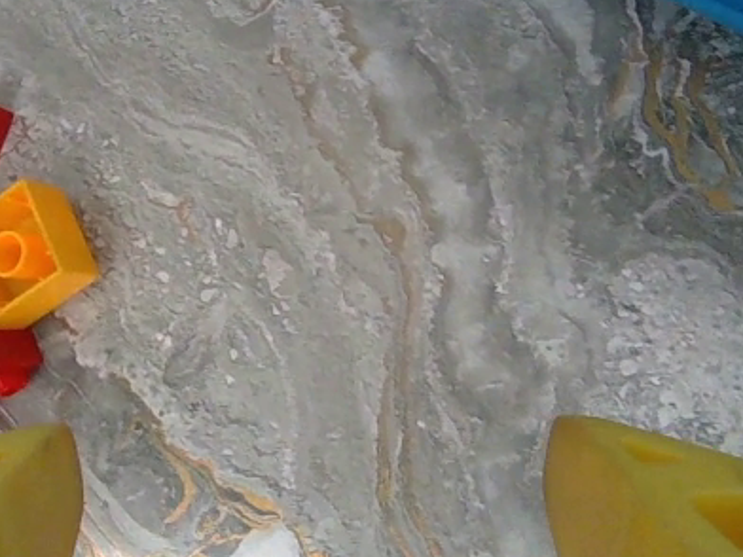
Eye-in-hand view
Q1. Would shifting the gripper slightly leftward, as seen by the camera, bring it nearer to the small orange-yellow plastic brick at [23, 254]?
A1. Yes

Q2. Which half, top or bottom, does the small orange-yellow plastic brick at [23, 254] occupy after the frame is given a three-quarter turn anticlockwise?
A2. Top

